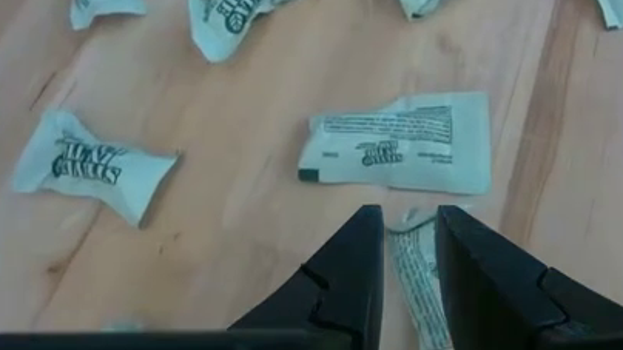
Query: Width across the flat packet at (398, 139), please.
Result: 2.9 cm
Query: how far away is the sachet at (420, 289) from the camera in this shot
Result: 13.8 cm
